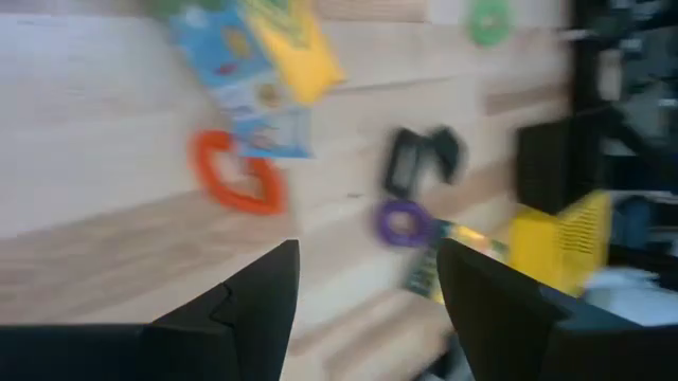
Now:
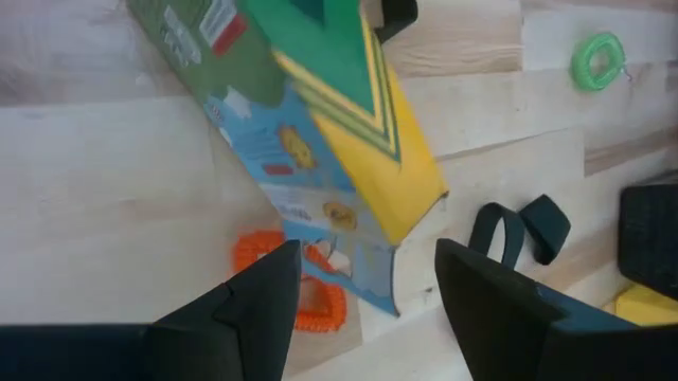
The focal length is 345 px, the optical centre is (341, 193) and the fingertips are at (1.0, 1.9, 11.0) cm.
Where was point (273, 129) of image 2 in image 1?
[220, 35]
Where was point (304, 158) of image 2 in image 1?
[244, 48]
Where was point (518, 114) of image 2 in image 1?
[424, 59]
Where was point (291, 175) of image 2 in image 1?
[235, 69]
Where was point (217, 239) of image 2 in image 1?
[178, 135]
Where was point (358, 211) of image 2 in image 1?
[278, 85]
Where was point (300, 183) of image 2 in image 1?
[241, 76]
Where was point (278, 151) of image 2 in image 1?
[224, 51]
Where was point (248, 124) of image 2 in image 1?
[200, 31]
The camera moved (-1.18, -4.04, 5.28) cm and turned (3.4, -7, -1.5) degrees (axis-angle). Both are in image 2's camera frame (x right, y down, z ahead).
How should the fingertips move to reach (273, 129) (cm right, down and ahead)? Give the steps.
In image 1: (220, 35)
Lens distortion: small
Corrected for the turn = (220, 35) rotated by (-3.4, 7, 1.5) degrees = (272, 61)
Disparity in y = 61 - 129 = -68 px
Pixels from centre = 61 - 193 = -132 px
Depth = (focal length * move down - pixels from centre * move ahead) / disparity = (345 * (-4.04) - (-132) * 5.28) / (-68) = (-1393.8 - (-696.96)) / (-68) = -696.84 / (-68) = 10.2 cm
Right of the camera = (x - centre x) * depth / focal length = (273 - 341) * 10.2 / 345 = -2.0 cm
Down from the camera = (y - centre y) * depth / focal length = (129 - 193) * 10.2 / 345 = -1.9 cm
From the fingertips = (right, down, depth) - fingertips = (-2.0, -1.9, 10.2) - (1.0, 1.9, 11.0) = (-3.0, -3.8, -0.8) cm
Would closing now pinch that exact spot? no
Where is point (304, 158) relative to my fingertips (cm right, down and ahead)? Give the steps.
In image 1: (244, 48)
Lens distortion: small
Corrected for the turn = (244, 48) rotated by (-3.4, 7, 1.5) degrees = (293, 73)
Disparity in y = 73 - 158 = -85 px
Pixels from centre = 73 - 193 = -120 px
Depth = (focal length * move down - pixels from centre * move ahead) / disparity = (345 * (-4.04) - (-120) * 5.28) / (-85) = (-1393.8 - (-633.6)) / (-85) = -760.2 / (-85) = 8.9 cm
Right of the camera = (x - centre x) * depth / focal length = (304 - 341) * 8.9 / 345 = -1.0 cm
Down from the camera = (y - centre y) * depth / focal length = (158 - 193) * 8.9 / 345 = -0.9 cm
From the fingertips = (right, down, depth) - fingertips = (-1.0, -0.9, 8.9) - (1.0, 1.9, 11.0) = (-2.0, -2.8, -2.1) cm
Would closing now pinch that exact spot? no
